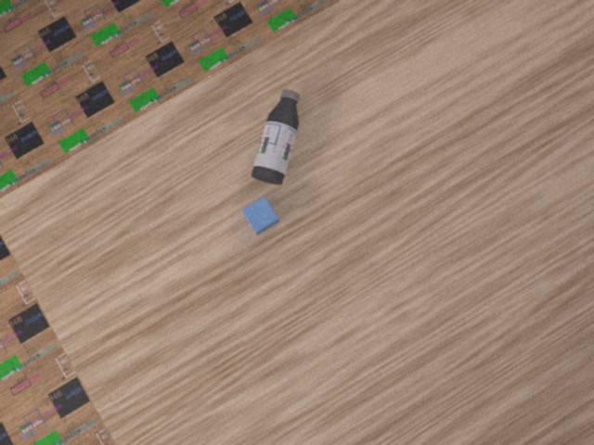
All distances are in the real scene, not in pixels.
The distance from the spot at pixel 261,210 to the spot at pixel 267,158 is 0.08 meters.
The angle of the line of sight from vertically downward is 6 degrees.
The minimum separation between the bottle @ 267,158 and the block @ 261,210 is 0.03 meters.
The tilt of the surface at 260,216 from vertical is 90 degrees.
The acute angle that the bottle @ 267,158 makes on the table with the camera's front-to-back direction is 20 degrees.
